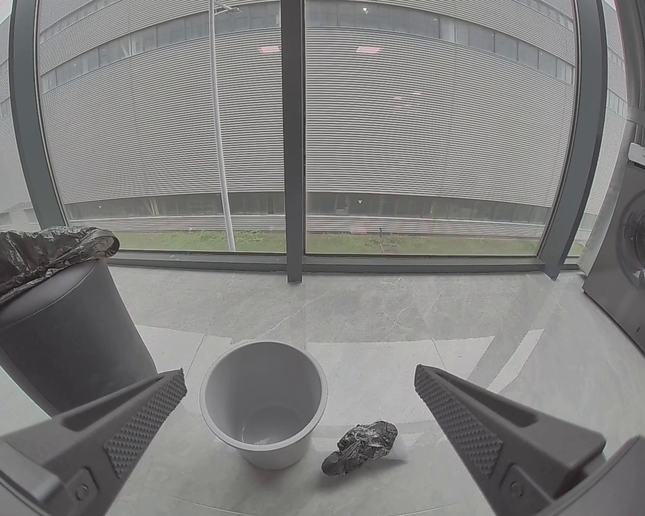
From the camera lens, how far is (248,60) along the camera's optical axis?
0.47 metres

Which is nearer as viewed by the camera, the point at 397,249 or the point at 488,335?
the point at 488,335

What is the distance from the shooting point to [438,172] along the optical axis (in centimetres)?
63.0

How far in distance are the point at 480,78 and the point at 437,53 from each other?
0.14 metres

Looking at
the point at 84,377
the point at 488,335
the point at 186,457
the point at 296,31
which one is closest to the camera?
the point at 84,377

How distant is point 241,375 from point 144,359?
17.5 centimetres

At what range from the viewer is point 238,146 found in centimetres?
58.1

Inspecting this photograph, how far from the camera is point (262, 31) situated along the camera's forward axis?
0.44 m

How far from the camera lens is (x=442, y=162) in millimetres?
616

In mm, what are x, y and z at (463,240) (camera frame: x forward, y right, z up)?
(733, 452, 52)

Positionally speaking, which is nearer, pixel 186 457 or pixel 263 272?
pixel 186 457

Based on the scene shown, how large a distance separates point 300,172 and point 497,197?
1.985 feet

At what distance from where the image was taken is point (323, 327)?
0.54 metres

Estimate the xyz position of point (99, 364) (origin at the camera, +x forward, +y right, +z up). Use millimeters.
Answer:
(220, -276, -139)

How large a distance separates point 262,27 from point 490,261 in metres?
0.93

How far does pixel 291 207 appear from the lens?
59.0cm

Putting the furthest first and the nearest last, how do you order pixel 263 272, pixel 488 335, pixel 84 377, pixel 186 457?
pixel 263 272, pixel 488 335, pixel 186 457, pixel 84 377

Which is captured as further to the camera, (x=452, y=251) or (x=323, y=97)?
(x=452, y=251)

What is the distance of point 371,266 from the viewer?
0.71 metres

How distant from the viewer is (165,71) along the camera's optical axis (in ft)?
1.52

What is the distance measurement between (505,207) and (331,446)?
797mm

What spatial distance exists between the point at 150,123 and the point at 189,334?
0.58 metres

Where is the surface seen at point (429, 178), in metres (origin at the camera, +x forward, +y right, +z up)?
(0.639, 0.300, 0.215)
